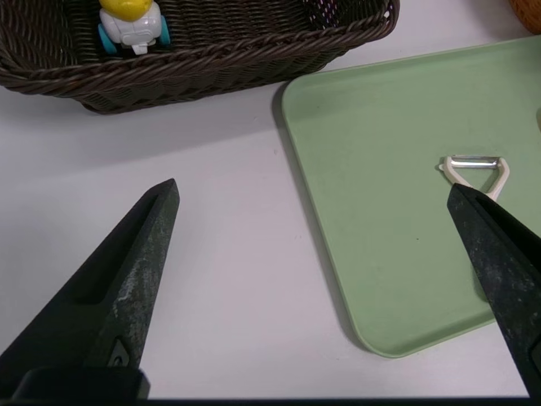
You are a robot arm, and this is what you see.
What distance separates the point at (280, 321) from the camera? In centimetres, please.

I'd estimate 30 centimetres.

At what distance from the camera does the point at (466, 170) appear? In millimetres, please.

356 millimetres or so.

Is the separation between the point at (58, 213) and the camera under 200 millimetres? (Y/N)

N

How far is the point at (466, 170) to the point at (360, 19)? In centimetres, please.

Roughly 18 centimetres.

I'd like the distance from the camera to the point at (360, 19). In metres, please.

I'd estimate 0.31 metres.

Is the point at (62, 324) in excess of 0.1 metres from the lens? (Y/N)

N

